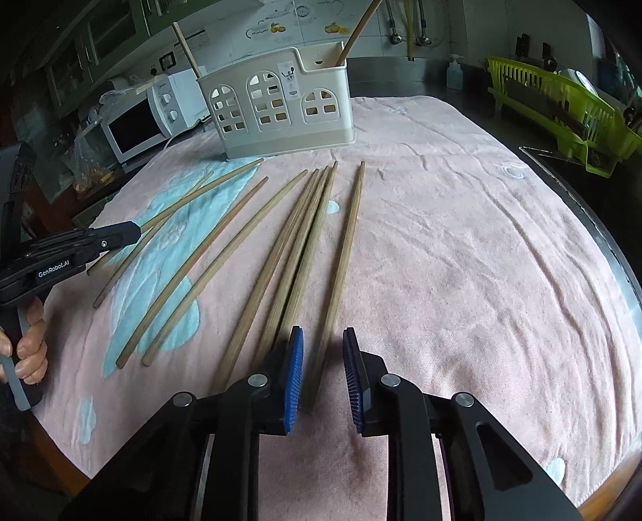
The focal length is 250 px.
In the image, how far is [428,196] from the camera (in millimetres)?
197

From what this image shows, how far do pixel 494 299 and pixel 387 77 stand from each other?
3.653 feet

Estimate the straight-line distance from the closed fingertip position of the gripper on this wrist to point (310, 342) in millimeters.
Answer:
8

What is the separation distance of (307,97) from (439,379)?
1.007ft

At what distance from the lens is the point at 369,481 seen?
8.1cm

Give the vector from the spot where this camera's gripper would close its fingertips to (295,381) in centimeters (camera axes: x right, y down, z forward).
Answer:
(-1.1, 0.4, -4.3)

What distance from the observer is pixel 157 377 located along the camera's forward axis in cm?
13.1

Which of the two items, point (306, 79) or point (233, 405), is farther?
point (306, 79)

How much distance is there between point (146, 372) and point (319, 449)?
131 millimetres

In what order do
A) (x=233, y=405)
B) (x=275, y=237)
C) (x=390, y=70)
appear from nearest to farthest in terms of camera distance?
(x=233, y=405), (x=275, y=237), (x=390, y=70)

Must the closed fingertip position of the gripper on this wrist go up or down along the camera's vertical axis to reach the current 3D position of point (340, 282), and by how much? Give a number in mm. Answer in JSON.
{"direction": "up", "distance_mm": 30}

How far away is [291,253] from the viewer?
175 mm

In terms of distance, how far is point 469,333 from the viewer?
0.386 feet

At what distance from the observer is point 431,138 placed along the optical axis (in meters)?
0.277

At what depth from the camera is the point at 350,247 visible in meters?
0.171

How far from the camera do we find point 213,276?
18.2 cm

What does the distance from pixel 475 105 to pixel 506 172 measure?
1.718 feet

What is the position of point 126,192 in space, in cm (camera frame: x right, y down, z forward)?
(-42.3, -17.6, 39.6)

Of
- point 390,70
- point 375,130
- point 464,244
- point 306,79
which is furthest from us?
point 390,70

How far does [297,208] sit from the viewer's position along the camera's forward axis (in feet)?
0.686

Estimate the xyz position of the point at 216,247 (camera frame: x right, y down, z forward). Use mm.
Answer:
(-91, -22, 203)

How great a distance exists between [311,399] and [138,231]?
196mm

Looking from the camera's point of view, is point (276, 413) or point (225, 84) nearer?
point (276, 413)

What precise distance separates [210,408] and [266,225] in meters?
0.166

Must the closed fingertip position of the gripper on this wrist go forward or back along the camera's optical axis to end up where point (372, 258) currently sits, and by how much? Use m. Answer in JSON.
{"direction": "forward", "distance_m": 0.035}

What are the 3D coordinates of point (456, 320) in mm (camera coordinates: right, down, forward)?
(78, 27, 125)

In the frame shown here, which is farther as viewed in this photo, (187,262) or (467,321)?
(187,262)
